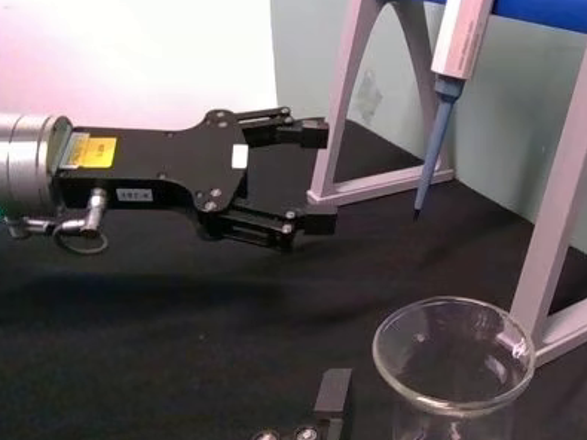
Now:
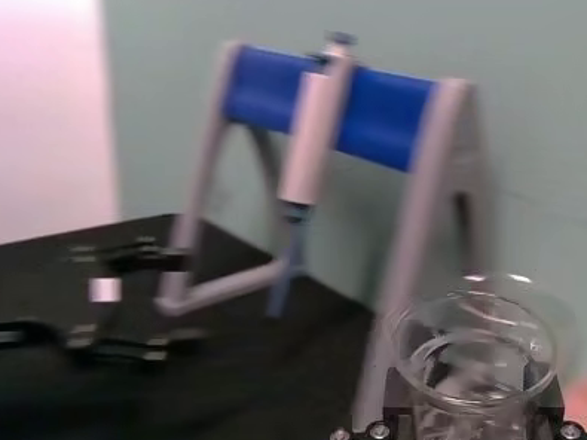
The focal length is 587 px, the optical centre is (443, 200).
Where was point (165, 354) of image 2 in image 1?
[299, 227]
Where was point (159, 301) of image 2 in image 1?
[305, 193]
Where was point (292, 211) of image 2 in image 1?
[441, 87]
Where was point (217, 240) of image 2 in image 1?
[366, 138]
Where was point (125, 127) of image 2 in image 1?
[285, 32]
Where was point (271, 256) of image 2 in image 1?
[421, 160]
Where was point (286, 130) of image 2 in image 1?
out of view
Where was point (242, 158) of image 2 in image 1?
[396, 48]
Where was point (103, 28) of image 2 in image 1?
out of view
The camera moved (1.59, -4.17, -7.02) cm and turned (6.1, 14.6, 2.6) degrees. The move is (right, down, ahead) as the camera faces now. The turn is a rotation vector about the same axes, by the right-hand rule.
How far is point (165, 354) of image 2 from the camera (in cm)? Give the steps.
Same point in image 1: (299, 227)
Lens distortion: small
Corrected for the turn = (299, 227) rotated by (-6.1, -14.6, -2.6) degrees = (126, 308)
Disparity in y = 308 - 354 = -46 px
Pixels from centre = 308 - 200 = 108 px
Depth = (focal length × move down - pixels from centre × move ahead) / disparity = (587 × (-4.17) - 108 × (-7.02)) / (-46) = (-2447.79 - (-758.16)) / (-46) = -1689.63 / (-46) = 36.7 cm
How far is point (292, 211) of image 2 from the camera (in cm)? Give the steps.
Same point in image 1: (441, 87)
Lens distortion: small
Corrected for the turn = (441, 87) rotated by (-6.1, -14.6, -2.6) degrees = (285, 152)
Disparity in y = 152 - 211 = -59 px
Pixels from centre = 152 - 200 = -48 px
Depth = (focal length × move down - pixels from centre × move ahead) / disparity = (587 × (-4.17) - (-48) × (-7.02)) / (-59) = (-2447.79 - 336.96) / (-59) = -2784.75 / (-59) = 47.2 cm
